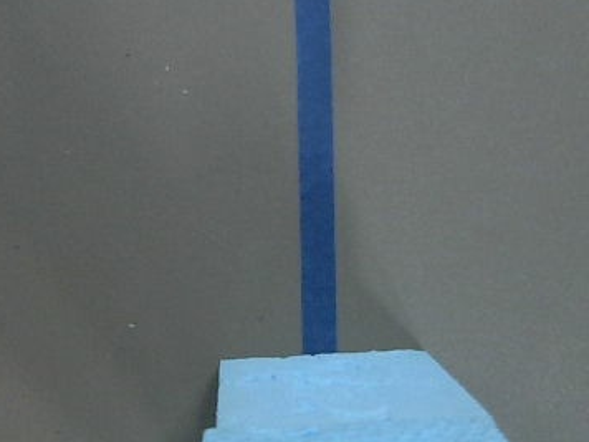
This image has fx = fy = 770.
Depth to the surface at [148, 62], please.
Answer:
About 21.1 centimeters.
how far the surface at [517, 305] from the surface at [148, 62]
Answer:
Somewhere around 12.6 centimeters.
Can you measure the surface at [234, 88] to the surface at [76, 4]?
Answer:
About 4.9 centimeters apart.
Estimate the distance between the camera and the surface at [517, 305].
Answer:
22.5 centimeters.
In terms of depth, which comes first from the camera: the surface at [242, 401] or the surface at [234, 88]?
Answer:
The surface at [242, 401] is the nearer one.
What's the depth to the surface at [447, 272]?
Answer:
Approximately 22.3 centimeters.
Can you measure the surface at [242, 401] to the surface at [67, 33]?
Answer:
Around 11.0 centimeters.
Estimate depth: the surface at [67, 33].
Answer:
The depth is 20.9 centimeters.
